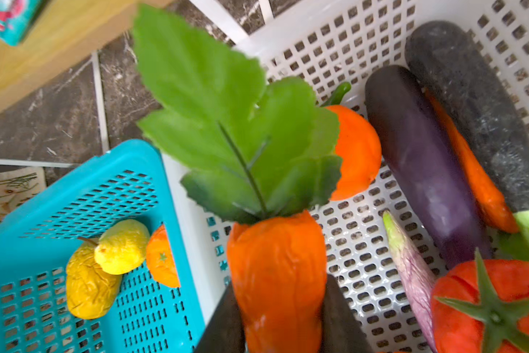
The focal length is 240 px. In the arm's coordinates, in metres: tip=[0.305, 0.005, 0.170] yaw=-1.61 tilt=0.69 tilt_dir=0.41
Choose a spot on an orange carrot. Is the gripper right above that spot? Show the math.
Orange carrot: pixel (277, 273)
Going straight down, the gripper lands at: (281, 288)
Gap right in the picture ≈ 0.008 m
Gap up in the picture ≈ 0.014 m
Picture right, in the arm's axes = (cos(yaw), sin(yaw)) = (cos(-1.61), sin(-1.61)) = (-0.039, -0.999)
Picture up, in the arm's axes = (-sin(yaw), cos(yaw)) = (0.999, -0.039)
Move = gap right * picture right + gap up * picture up = 0.008 * (-0.039, -0.999) + 0.014 * (0.999, -0.039) = (0.014, -0.009) m
Goal = tip + move = (0.305, 0.005) + (0.014, -0.009) = (0.319, -0.004) m
Distance to move = sqrt(0.014^2 + (-0.009)^2) = 0.017 m
Lined up (within 0.02 m)? 0.017 < 0.02, so yes
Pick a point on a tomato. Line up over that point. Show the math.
Tomato: pixel (524, 319)
Going straight down, the gripper lands at: (281, 288)
Gap right in the picture ≈ 0.103 m
Gap up in the picture ≈ -0.024 m
Picture right, in the arm's axes = (cos(yaw), sin(yaw)) = (cos(-1.61), sin(-1.61)) = (-0.039, -0.999)
Picture up, in the arm's axes = (-sin(yaw), cos(yaw)) = (0.999, -0.039)
Move = gap right * picture right + gap up * picture up = 0.103 * (-0.039, -0.999) + (-0.024) * (0.999, -0.039) = (-0.028, -0.102) m
Goal = tip + move = (0.305, 0.005) + (-0.028, -0.102) = (0.277, -0.097) m
Distance to move = sqrt((-0.028)^2 + (-0.102)^2) = 0.106 m
Lined up to begin with (within 0.02 m)? 0.106 >= 0.02, so no
